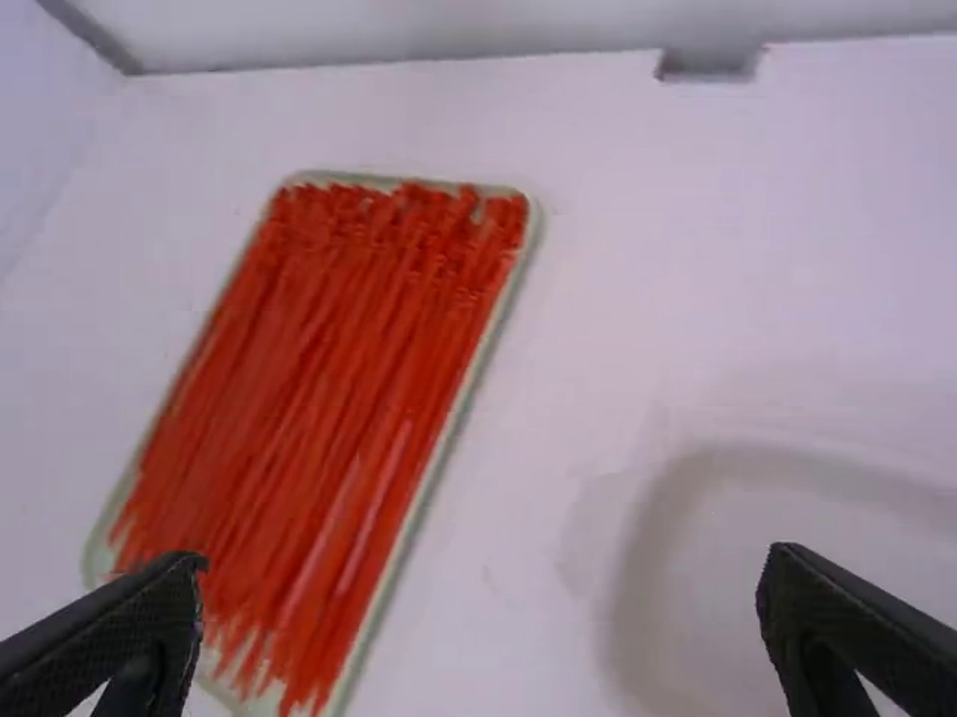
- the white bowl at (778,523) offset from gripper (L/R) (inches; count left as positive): -5.5
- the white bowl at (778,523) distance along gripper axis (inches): 5.7
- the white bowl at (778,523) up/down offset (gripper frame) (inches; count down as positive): 4.5
